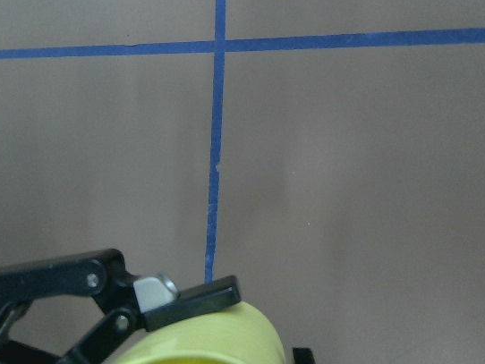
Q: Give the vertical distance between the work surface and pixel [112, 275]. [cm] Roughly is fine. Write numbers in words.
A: Nineteen centimetres.
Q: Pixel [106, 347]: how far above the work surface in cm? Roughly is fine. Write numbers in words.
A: Twenty centimetres.
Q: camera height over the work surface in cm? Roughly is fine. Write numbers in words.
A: Thirty-two centimetres.
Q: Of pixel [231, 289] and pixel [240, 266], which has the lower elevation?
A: Pixel [240, 266].
